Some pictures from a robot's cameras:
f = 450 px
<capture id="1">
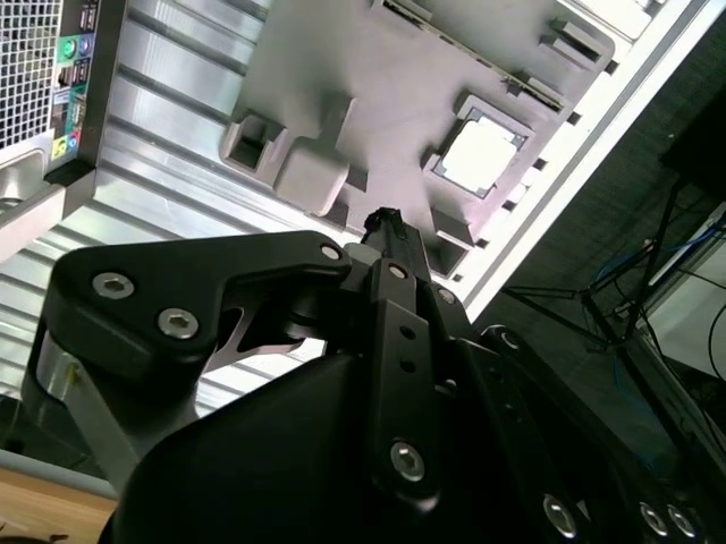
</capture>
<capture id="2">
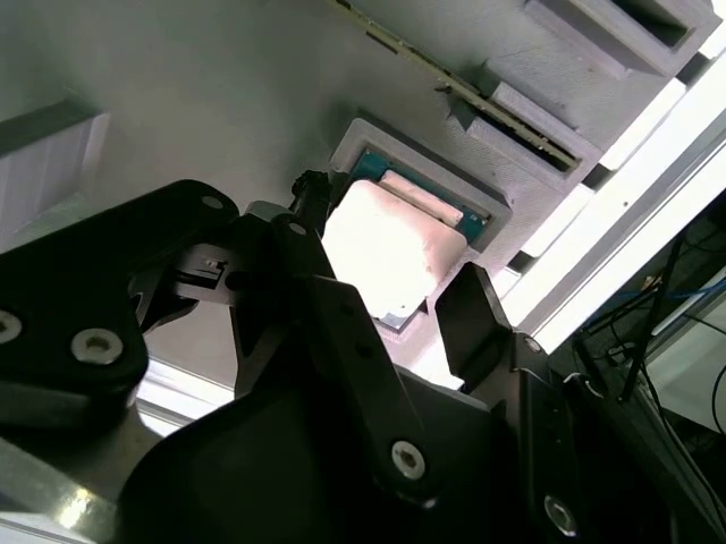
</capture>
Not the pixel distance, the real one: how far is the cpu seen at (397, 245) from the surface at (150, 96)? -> ~3.5 in
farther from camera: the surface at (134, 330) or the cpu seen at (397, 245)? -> The cpu seen at (397, 245)
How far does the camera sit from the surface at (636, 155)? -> ~5.8 in
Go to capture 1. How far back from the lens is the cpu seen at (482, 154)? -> ~12.8 in
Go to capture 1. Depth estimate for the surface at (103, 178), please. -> ~14.5 in
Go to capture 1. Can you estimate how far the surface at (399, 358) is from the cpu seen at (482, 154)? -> ~10.7 in
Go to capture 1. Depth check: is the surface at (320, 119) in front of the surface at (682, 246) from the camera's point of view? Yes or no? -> Yes
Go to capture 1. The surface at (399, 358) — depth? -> ~3.4 in
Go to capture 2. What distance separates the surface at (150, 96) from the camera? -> ~5.4 in
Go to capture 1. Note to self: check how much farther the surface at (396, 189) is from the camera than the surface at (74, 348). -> ~11.2 in
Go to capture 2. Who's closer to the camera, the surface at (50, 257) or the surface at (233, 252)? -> The surface at (50, 257)
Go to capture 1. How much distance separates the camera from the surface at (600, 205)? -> ~49.5 in
